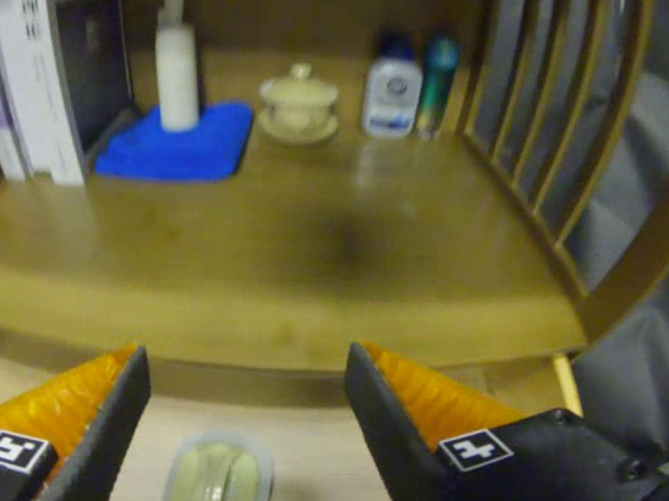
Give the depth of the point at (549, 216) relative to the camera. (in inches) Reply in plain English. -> Measured from the camera, the point at (549, 216) is 12.3 inches away.
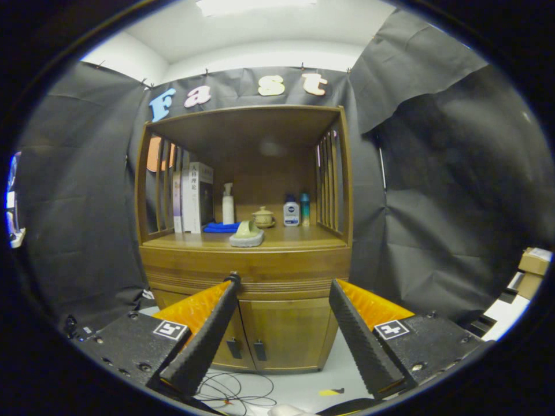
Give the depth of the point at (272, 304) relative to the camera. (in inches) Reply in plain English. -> Measured from the camera, the point at (272, 304) is 15.5 inches away.
